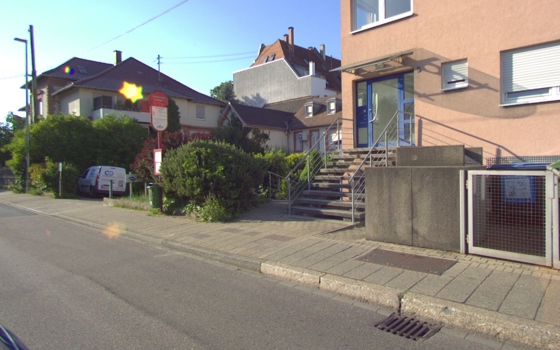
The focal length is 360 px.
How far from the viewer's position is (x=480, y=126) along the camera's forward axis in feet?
28.3

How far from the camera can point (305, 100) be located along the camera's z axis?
4291 centimetres

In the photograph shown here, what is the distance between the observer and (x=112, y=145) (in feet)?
78.1

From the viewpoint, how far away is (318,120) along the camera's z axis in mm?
35138

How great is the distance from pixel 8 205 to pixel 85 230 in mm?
10542

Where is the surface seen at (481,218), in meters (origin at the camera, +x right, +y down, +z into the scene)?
(2.88, 0.61, 5.02)

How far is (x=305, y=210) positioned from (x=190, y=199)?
355cm

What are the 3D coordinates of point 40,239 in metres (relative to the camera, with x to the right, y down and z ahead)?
(-5.20, 1.37, 8.20)

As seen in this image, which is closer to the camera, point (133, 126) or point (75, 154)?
point (75, 154)

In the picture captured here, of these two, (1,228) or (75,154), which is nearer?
(1,228)

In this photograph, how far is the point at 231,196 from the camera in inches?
372

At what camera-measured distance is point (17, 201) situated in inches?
712

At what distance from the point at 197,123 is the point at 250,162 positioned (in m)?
25.7

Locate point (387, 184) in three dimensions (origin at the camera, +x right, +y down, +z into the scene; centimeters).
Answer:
(180, 15, 593)

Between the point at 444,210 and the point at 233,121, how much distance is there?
30.8 metres

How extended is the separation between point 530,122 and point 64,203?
1745 cm

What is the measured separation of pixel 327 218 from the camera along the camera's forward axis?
327 inches

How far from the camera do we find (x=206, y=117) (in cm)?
3541

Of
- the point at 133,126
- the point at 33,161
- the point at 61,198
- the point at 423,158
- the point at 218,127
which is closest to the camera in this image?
the point at 423,158

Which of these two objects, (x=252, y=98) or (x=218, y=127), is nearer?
(x=218, y=127)

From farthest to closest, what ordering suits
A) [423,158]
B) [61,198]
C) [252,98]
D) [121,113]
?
[252,98], [121,113], [61,198], [423,158]

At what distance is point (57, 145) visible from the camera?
74.0 ft

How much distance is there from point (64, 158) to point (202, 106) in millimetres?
14478
